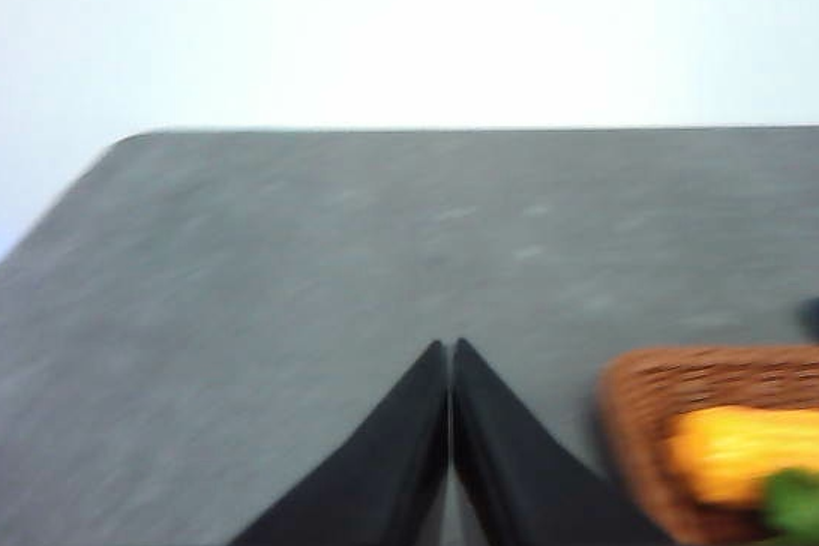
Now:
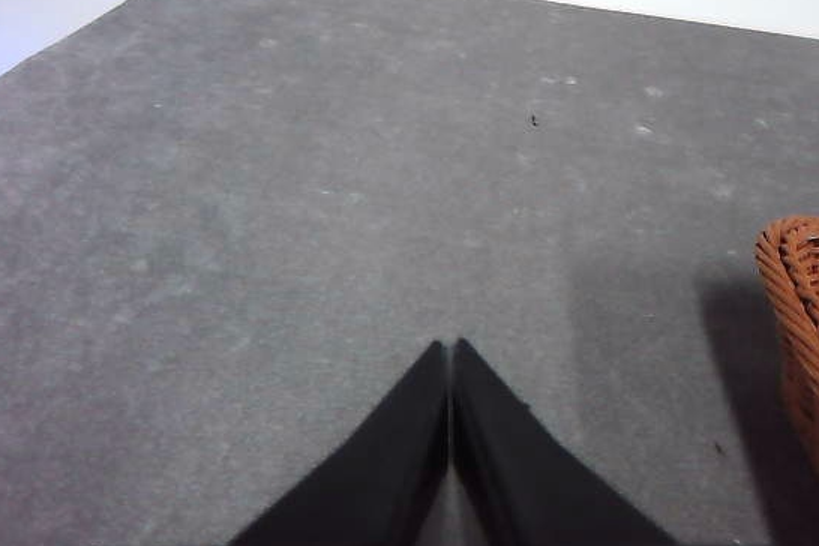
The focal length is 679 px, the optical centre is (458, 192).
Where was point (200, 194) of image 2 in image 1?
[147, 400]
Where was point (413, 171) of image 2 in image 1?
[333, 337]
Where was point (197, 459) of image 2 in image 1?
out of view
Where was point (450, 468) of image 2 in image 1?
on the gripper
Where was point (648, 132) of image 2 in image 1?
[533, 254]
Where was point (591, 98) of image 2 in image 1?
[484, 227]
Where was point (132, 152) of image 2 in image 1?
[82, 368]
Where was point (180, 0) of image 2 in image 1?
[104, 192]
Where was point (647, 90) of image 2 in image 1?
[532, 210]
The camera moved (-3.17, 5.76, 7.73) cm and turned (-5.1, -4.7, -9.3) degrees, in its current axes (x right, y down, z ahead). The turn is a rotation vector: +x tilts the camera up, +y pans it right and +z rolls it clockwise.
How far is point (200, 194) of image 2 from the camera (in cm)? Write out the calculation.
In image 1: (147, 400)
Lens distortion: small
With the camera's turn undone = (147, 400) rotated by (5.1, 4.7, 9.3) degrees = (194, 284)
Parallax in y = 284 − 194 = 90 px
Pixels from centre = 284 − 192 = 92 px
Depth = (focal length × move down − pixels from centre × move ahead) ÷ parallax = (679 × 5.76 − 92 × 7.73) ÷ 90 = (3911.04 − 711.16) ÷ 90 = 3199.88 ÷ 90 = 35.6 cm
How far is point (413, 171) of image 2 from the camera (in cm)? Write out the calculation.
In image 1: (333, 337)
Lens distortion: small
With the camera's turn undone = (333, 337) rotated by (5.1, 4.7, 9.3) degrees = (375, 257)
Parallax in y = 257 − 171 = 86 px
Pixels from centre = 257 − 192 = 65 px
Depth = (focal length × move down − pixels from centre × move ahead) ÷ parallax = (679 × 5.76 − 65 × 7.73) ÷ 86 = (3911.04 − 502.45) ÷ 86 = 3408.59 ÷ 86 = 39.6 cm
